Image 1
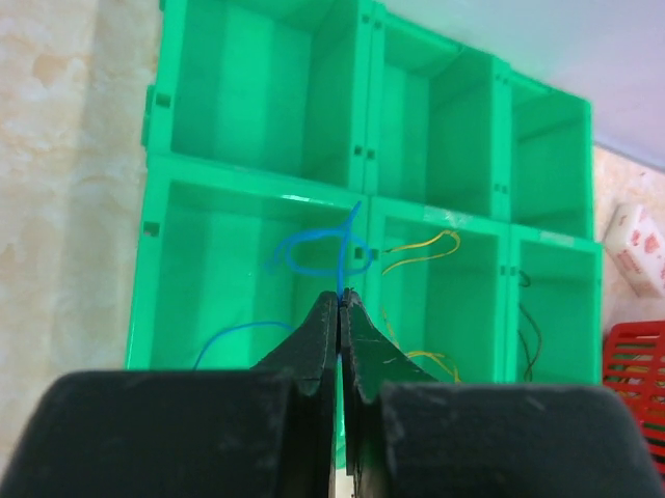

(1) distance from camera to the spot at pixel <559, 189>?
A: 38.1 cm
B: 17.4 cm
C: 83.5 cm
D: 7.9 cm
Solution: A: 38.1 cm
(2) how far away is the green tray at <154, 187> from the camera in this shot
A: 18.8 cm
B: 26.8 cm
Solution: A: 18.8 cm
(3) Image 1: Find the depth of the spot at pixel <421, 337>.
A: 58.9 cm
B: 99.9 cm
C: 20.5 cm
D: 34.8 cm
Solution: D: 34.8 cm
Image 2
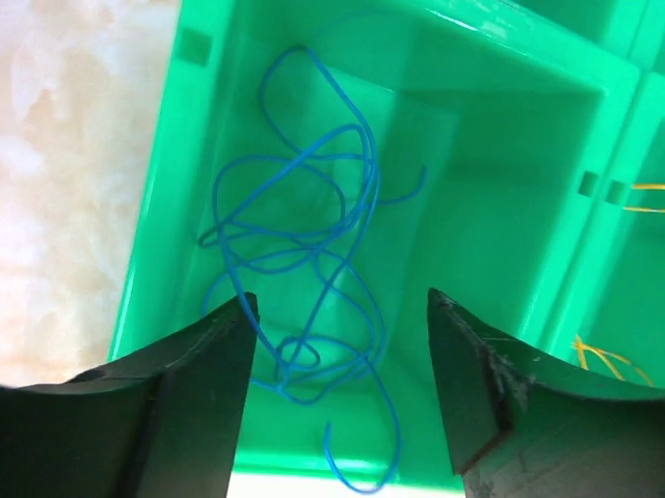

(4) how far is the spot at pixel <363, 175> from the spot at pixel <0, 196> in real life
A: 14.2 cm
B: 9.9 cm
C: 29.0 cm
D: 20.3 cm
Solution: A: 14.2 cm
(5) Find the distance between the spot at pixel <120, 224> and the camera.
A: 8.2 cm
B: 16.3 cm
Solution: B: 16.3 cm
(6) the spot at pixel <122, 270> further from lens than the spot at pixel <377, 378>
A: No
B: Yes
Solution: A: No
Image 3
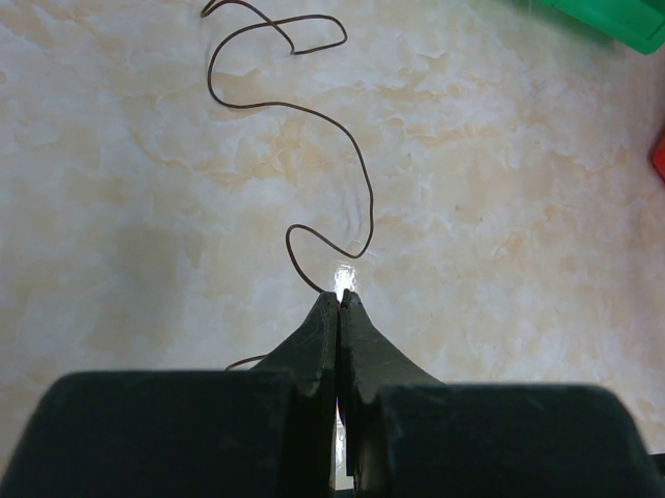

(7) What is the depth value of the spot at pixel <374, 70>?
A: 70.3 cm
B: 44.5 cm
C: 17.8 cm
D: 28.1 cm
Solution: D: 28.1 cm
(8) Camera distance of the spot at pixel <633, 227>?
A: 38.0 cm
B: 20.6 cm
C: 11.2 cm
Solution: A: 38.0 cm
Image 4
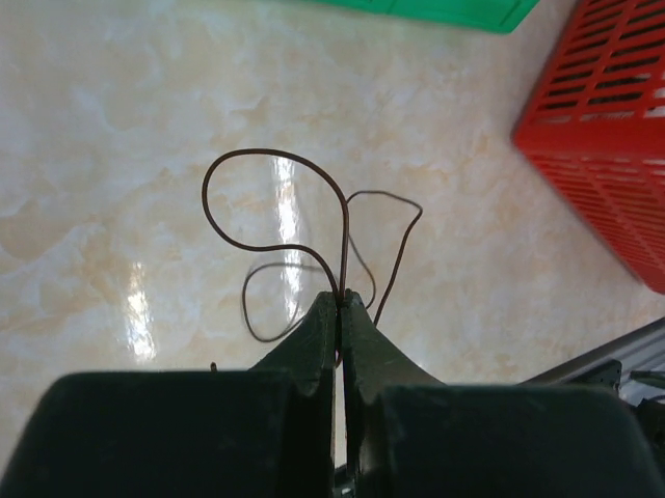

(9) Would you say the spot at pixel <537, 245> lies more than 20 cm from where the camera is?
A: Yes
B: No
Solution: A: Yes
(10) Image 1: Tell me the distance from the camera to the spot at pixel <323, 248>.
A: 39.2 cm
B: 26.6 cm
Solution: B: 26.6 cm
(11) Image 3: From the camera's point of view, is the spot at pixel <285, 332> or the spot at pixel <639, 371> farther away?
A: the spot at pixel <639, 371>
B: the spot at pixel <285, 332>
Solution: A: the spot at pixel <639, 371>
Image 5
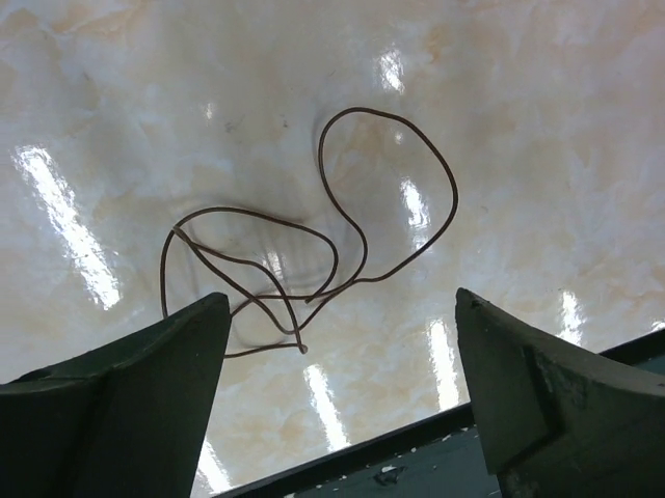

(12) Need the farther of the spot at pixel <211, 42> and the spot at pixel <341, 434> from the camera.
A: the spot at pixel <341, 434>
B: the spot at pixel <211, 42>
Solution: A: the spot at pixel <341, 434>
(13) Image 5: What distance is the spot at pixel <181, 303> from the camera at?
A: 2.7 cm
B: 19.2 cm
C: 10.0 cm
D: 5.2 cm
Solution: B: 19.2 cm
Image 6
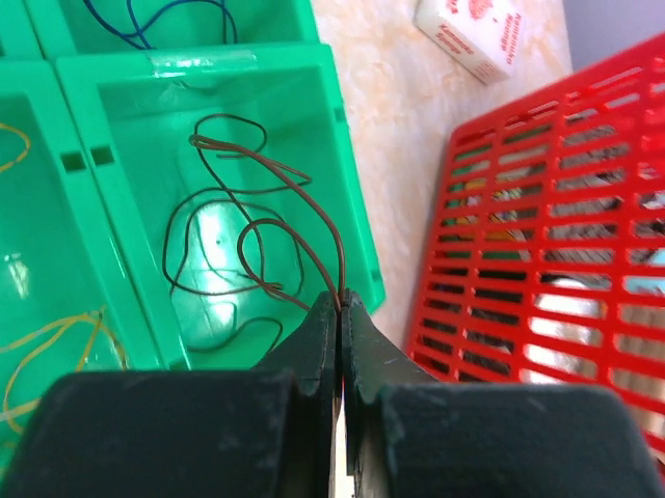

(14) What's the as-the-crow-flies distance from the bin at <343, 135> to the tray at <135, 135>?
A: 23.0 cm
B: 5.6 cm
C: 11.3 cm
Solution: C: 11.3 cm
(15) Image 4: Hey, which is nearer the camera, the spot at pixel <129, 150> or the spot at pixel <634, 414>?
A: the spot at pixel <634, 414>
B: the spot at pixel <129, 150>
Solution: B: the spot at pixel <129, 150>
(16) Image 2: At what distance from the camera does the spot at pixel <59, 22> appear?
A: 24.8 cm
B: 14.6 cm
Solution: B: 14.6 cm
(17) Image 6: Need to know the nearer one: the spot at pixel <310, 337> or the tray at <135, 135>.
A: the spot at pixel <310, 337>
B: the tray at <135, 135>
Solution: A: the spot at pixel <310, 337>
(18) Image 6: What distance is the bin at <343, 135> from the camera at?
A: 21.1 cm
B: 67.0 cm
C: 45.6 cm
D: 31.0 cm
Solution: A: 21.1 cm
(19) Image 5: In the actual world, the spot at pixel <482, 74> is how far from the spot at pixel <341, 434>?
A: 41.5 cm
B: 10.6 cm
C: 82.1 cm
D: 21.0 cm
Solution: D: 21.0 cm
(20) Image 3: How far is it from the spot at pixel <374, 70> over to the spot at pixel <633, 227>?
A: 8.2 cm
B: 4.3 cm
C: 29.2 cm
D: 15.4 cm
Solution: C: 29.2 cm
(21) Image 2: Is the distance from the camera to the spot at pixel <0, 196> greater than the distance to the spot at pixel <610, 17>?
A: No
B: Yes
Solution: B: Yes
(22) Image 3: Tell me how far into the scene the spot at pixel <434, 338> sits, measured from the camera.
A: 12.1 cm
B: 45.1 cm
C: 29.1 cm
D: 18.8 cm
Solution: C: 29.1 cm
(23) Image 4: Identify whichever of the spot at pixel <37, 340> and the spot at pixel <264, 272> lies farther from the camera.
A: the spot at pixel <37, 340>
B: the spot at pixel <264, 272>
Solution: B: the spot at pixel <264, 272>
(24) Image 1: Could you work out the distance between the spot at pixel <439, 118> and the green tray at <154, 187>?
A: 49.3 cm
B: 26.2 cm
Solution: B: 26.2 cm
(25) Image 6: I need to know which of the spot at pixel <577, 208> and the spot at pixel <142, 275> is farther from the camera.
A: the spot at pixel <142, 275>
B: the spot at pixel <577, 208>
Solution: B: the spot at pixel <577, 208>
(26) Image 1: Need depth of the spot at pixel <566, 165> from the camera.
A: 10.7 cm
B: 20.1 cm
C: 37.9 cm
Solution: C: 37.9 cm
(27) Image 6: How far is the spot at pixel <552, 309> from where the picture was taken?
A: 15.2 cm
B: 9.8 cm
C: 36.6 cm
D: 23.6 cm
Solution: D: 23.6 cm
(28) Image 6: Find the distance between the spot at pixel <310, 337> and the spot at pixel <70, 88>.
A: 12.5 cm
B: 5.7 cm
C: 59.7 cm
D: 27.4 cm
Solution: A: 12.5 cm
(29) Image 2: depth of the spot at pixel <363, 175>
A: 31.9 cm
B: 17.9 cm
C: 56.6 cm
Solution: B: 17.9 cm
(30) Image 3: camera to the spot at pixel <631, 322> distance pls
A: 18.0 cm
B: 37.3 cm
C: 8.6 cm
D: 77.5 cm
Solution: B: 37.3 cm
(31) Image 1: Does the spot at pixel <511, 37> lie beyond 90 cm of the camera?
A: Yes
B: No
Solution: B: No
